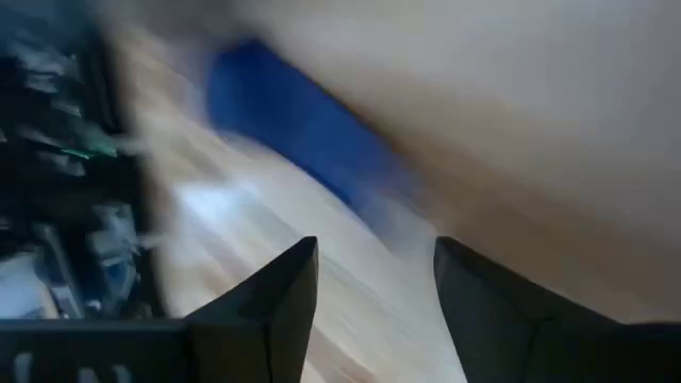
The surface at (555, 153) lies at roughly 3 inches from the camera.
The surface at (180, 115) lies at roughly 7 inches from the camera.
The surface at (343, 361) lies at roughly 6 inches from the camera.
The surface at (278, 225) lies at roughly 6 inches from the camera.
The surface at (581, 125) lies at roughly 3 inches from the camera.
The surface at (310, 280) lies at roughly 3 inches from the camera.
